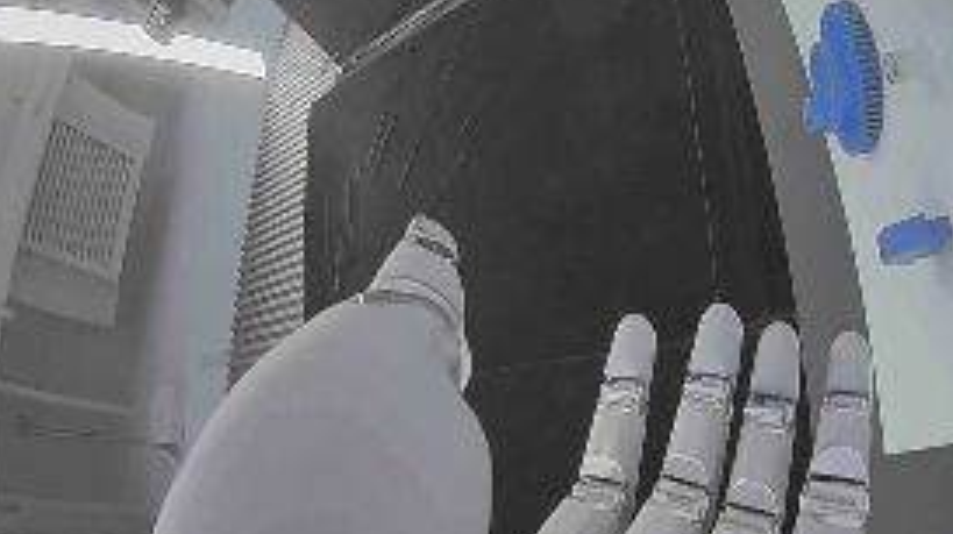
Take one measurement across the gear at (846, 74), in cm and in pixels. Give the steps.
Actual size ~ 5.6 cm
Opposite edges: (846, 1), (846, 151)
Size in the image = 151 - 1 = 150 px
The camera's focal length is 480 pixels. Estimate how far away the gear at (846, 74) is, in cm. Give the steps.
Depth = focal length * actual size / size in the image = 480 * 5.6 / 150 = 17.9 cm
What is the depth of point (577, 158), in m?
1.003
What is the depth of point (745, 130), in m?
0.748
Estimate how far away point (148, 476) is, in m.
2.058
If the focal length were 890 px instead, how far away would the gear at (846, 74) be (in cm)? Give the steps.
Depth = focal length * actual size / size in the image = 890 * 5.6 / 150 = 33.2 cm
